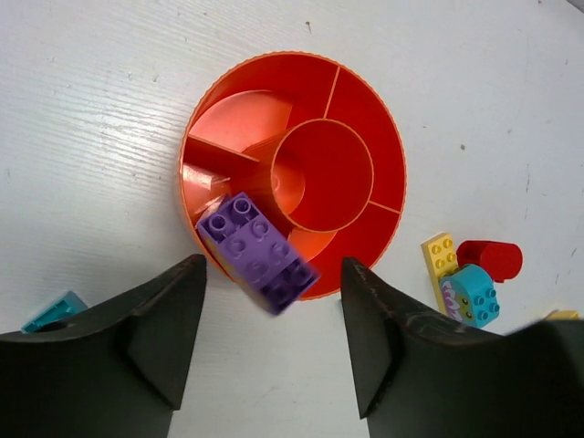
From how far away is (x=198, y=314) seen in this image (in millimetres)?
139

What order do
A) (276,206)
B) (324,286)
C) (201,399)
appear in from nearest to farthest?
(276,206) → (324,286) → (201,399)

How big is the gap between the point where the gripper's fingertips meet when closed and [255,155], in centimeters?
8.4

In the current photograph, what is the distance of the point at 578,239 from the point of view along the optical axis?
1.526 feet

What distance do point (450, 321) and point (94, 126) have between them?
0.265 metres

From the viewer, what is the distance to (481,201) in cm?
39.8

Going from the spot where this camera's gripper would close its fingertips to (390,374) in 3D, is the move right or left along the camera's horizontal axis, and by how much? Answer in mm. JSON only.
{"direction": "right", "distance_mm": 28}

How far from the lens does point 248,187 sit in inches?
8.56

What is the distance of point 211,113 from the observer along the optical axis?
0.866ft

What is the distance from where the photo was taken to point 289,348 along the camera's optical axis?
1.063ft

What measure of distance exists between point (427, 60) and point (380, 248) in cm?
23.1

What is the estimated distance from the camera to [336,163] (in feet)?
0.762

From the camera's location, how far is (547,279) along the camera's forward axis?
0.448 meters

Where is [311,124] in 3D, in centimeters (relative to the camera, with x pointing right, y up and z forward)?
(1.4, 5.3, 19.4)

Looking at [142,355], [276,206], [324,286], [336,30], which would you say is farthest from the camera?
[336,30]

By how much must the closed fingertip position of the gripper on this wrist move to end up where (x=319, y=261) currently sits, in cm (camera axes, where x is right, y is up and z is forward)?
(3.2, -1.3, 12.9)

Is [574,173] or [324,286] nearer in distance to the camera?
[324,286]

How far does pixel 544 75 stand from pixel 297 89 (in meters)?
0.353

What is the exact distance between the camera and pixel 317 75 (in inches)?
9.00

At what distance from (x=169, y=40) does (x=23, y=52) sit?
0.097m

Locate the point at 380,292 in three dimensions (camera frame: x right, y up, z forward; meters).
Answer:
(0.027, -0.020, 0.101)

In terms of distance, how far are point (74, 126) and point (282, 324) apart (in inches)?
8.95

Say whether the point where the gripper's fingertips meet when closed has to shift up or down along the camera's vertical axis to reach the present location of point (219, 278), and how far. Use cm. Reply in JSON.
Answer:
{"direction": "down", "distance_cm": 3.0}

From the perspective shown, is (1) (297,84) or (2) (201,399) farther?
(2) (201,399)

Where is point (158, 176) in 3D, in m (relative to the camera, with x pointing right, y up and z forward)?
(-0.098, 0.035, 0.275)

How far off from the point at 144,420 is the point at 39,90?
9.77 inches
